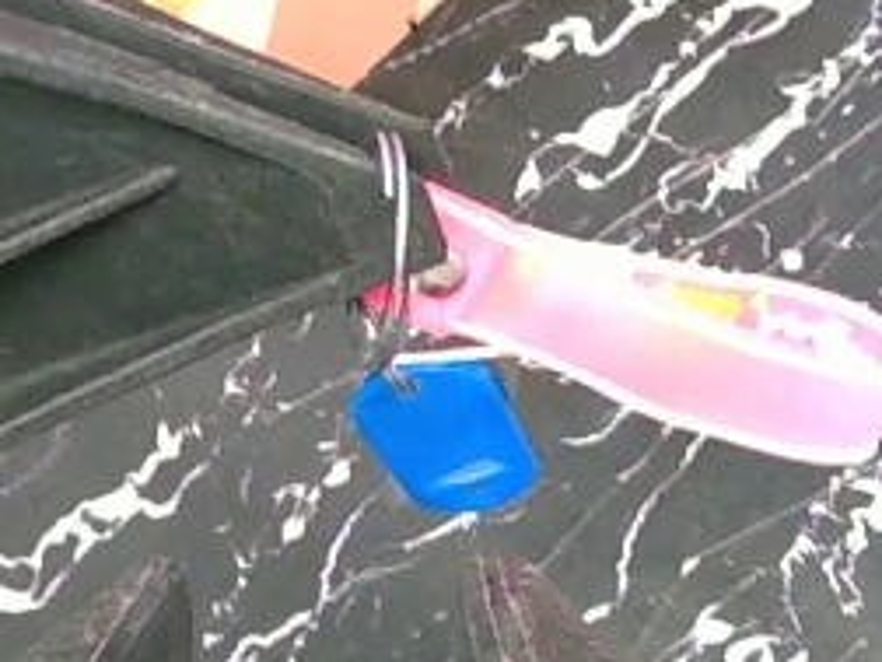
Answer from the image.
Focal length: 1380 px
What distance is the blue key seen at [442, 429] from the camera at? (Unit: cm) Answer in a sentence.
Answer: The blue key seen at [442, 429] has a depth from the camera of 19.7 cm.
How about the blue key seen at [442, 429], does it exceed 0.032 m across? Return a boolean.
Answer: False
